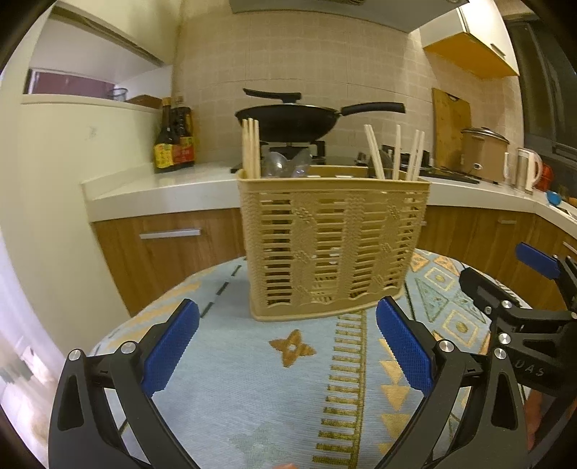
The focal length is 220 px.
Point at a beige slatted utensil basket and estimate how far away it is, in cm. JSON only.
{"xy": [329, 245], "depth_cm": 19.4}
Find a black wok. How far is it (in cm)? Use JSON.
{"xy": [291, 122], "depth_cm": 52.5}
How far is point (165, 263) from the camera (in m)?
0.434
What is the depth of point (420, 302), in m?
0.237
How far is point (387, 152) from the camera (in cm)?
68.6
